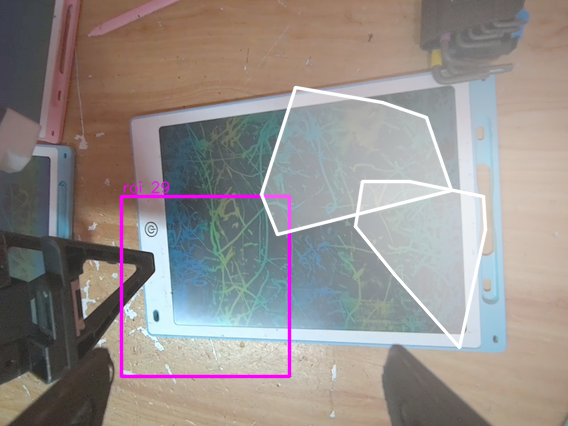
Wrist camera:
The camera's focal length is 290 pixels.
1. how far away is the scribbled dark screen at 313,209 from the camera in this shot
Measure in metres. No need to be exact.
0.23 m
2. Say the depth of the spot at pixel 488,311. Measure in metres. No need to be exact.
0.23 m
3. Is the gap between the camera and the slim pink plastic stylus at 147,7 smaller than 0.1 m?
no
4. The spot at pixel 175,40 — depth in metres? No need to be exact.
0.24 m
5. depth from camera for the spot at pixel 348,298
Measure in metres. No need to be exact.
0.24 m
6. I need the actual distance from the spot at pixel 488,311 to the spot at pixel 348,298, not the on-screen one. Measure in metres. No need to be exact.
0.09 m
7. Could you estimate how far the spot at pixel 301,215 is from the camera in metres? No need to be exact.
0.24 m
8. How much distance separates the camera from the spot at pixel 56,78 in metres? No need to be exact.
0.25 m
